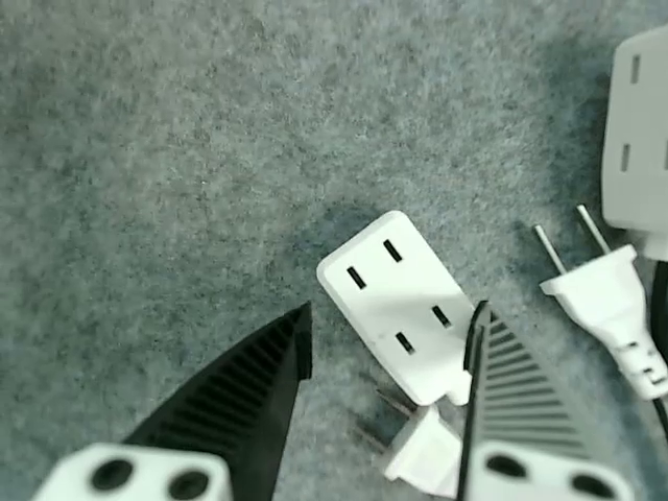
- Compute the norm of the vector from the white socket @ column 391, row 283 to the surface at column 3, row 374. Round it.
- 5 in
